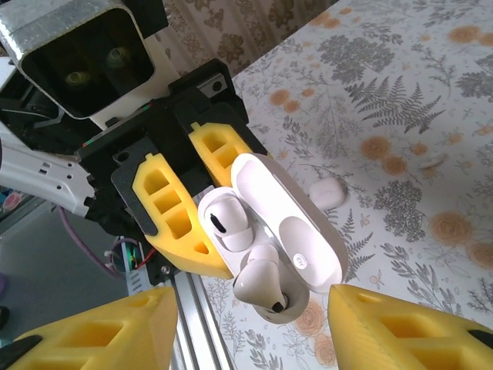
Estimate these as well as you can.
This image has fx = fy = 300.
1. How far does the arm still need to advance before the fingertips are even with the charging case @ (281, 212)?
2.5 cm
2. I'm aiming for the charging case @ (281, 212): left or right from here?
right
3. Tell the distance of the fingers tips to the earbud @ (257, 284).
0.8 cm
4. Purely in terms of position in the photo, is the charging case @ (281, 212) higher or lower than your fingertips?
higher
